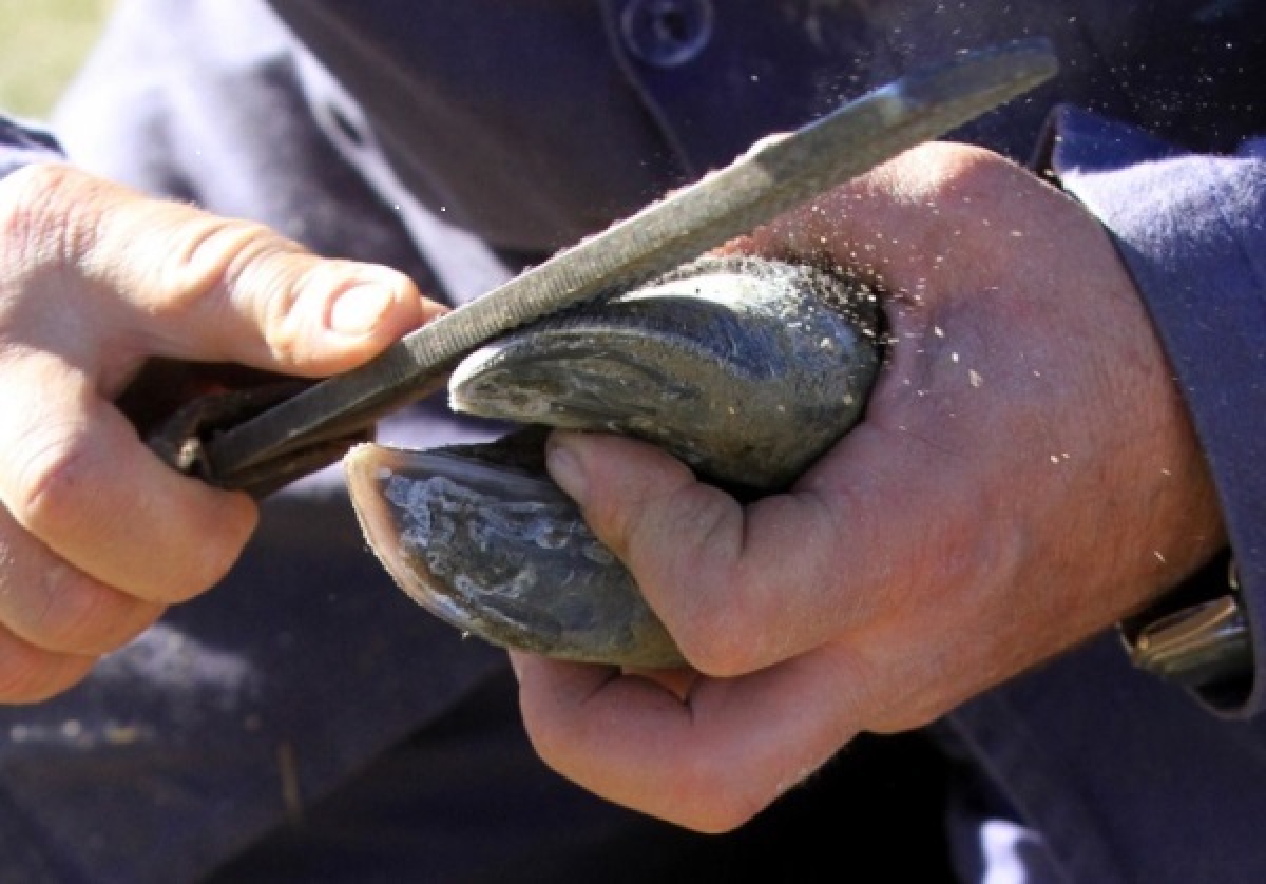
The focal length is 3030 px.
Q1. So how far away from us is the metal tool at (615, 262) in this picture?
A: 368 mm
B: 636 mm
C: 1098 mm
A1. B

